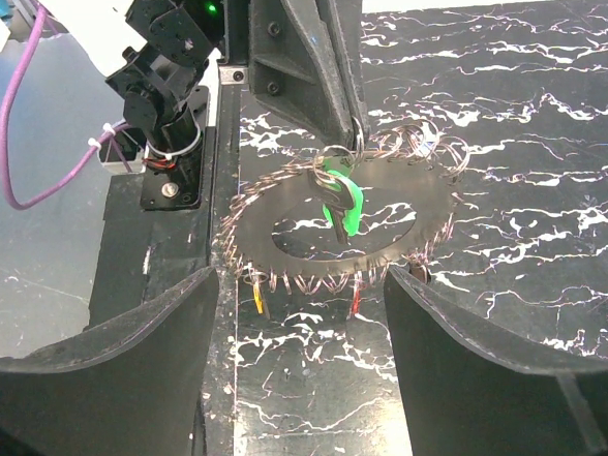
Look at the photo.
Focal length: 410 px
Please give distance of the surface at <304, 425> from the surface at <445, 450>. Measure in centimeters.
29.4
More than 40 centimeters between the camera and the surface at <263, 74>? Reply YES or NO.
NO
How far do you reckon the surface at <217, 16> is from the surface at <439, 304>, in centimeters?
28.0
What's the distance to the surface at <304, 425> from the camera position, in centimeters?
35.4
